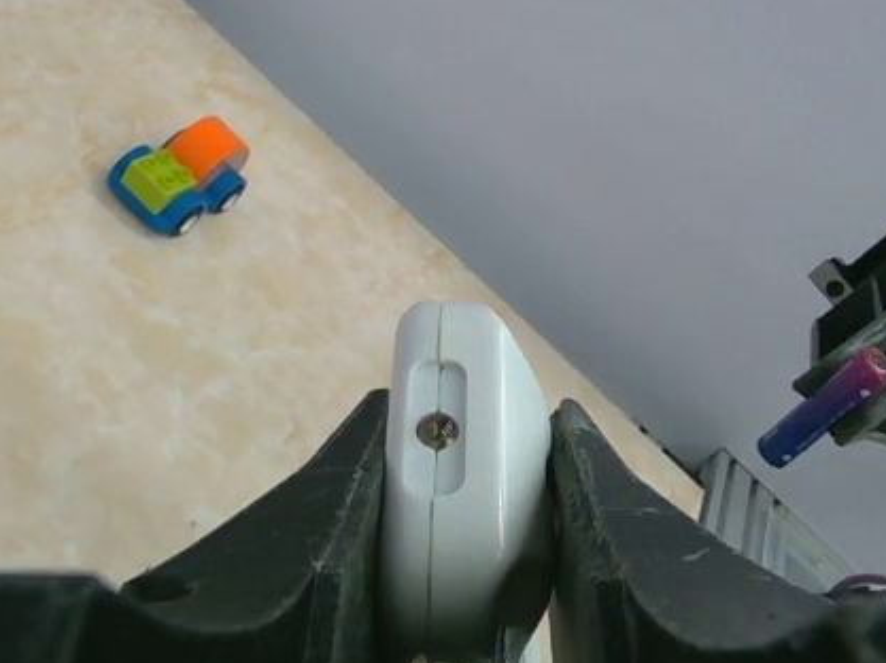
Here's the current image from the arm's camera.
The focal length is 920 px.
Would a robot be mistaken if it reported that the dark blue-purple battery located at x=850, y=387 appears right of the toy car in the camera image? No.
If a divider were set up midway between the toy car and the dark blue-purple battery located at x=850, y=387, which compartment would the dark blue-purple battery located at x=850, y=387 end up in, from the camera's view: left or right? Right.
Suppose the image is rotated 180 degrees. Which of the toy car or the dark blue-purple battery located at x=850, y=387 would end up nearer the bottom edge? The toy car.
A shout from the camera bounces off each object. Which of the dark blue-purple battery located at x=850, y=387 or the toy car sends its echo back quicker? The dark blue-purple battery.
